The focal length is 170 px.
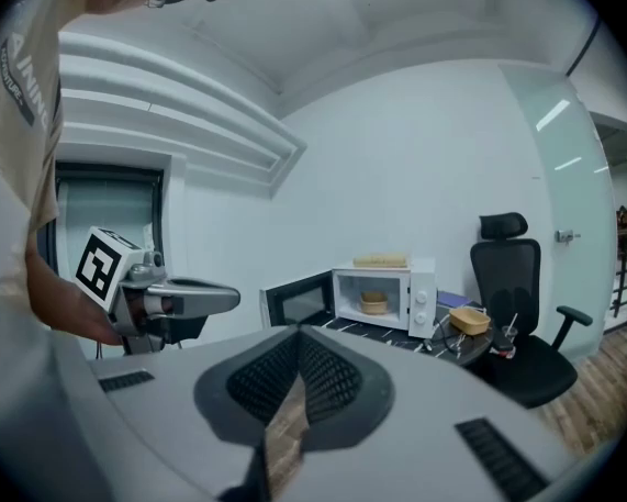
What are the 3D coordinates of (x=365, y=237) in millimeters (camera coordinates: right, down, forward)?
(398, -99, 1250)

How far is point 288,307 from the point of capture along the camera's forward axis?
0.582 m

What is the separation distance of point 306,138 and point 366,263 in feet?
4.587

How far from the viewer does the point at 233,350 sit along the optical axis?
7.1 centimetres

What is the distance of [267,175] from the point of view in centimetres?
167.6

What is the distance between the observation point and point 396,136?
1031 millimetres

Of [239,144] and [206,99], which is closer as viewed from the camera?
[206,99]

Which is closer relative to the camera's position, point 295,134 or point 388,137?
point 388,137

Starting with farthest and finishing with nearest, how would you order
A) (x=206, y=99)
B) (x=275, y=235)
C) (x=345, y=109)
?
1. (x=275, y=235)
2. (x=345, y=109)
3. (x=206, y=99)

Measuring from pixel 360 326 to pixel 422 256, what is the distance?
719 mm

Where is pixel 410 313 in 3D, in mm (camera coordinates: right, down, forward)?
(341, 222, 529)

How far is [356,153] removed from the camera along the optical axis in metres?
1.208

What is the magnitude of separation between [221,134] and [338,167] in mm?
1021

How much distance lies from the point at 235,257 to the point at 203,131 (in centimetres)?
107.2

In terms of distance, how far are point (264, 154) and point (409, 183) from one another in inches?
53.70

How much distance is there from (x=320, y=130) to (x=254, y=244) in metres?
1.266

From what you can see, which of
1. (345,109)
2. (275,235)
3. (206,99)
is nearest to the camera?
(206,99)

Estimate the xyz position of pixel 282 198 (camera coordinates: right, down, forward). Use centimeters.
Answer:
(-31.3, -54.3, 162.7)

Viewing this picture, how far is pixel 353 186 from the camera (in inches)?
49.49

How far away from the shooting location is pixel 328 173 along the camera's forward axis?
4.422ft

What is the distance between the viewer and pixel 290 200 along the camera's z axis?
158.0 centimetres

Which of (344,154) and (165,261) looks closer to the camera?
(165,261)

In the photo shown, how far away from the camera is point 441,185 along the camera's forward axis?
934mm
